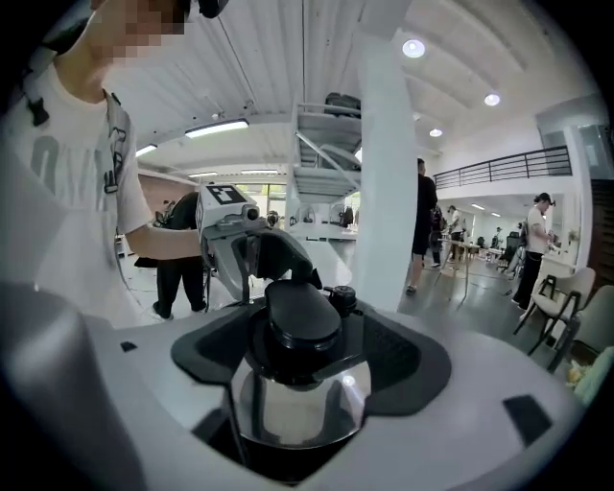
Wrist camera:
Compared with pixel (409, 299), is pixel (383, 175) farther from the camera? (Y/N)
N
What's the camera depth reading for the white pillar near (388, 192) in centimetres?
63.1 cm
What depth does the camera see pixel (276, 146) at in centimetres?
331.8 cm
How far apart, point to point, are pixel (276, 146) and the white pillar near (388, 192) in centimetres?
365.8 cm
